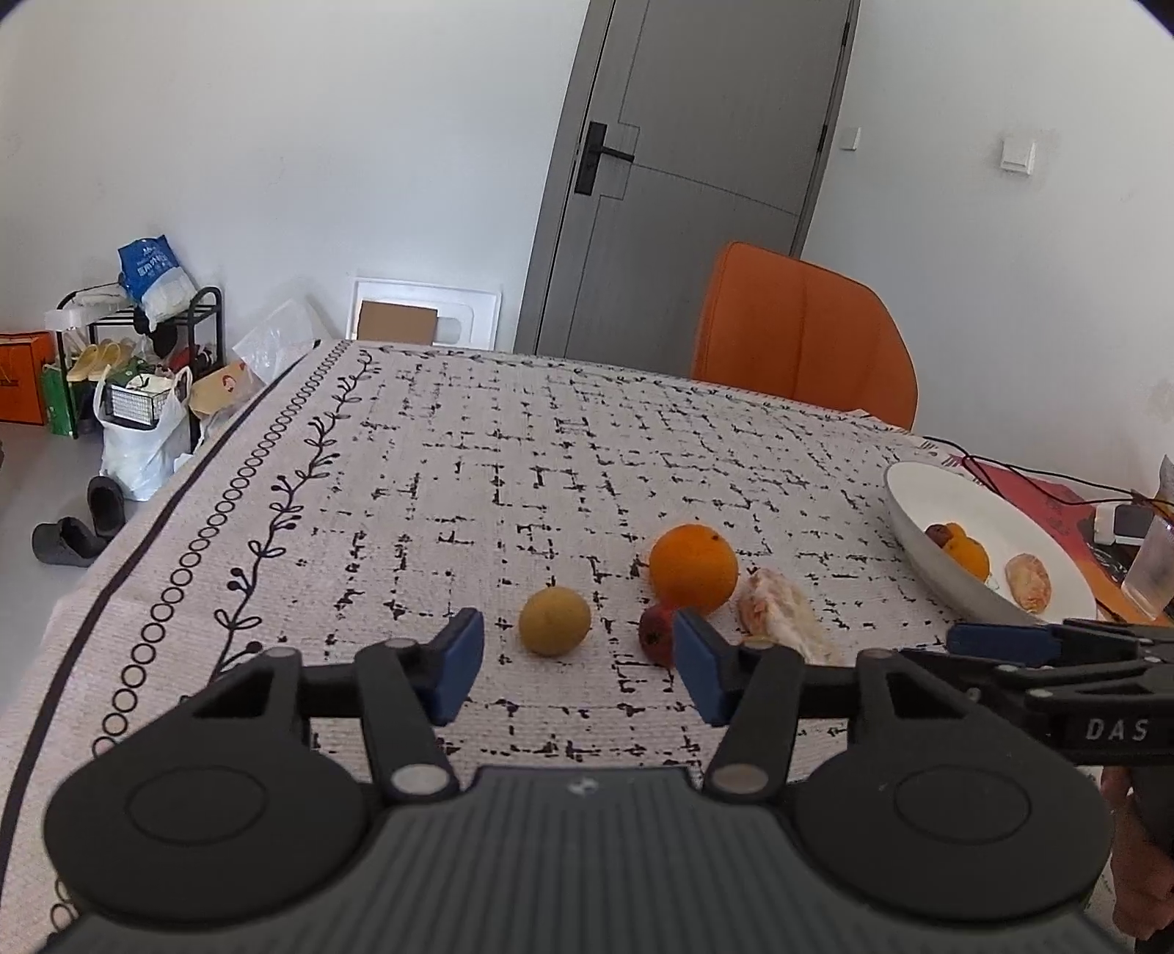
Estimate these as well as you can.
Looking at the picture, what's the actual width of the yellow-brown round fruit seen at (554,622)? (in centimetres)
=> 2.7 centimetres
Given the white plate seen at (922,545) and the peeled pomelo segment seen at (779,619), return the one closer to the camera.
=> the peeled pomelo segment
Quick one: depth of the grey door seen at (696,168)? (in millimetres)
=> 1452 millimetres
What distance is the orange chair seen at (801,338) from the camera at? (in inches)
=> 33.0 inches
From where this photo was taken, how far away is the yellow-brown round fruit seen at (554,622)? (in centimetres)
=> 19.8 centimetres
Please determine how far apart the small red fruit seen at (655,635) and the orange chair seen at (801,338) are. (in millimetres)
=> 779 millimetres
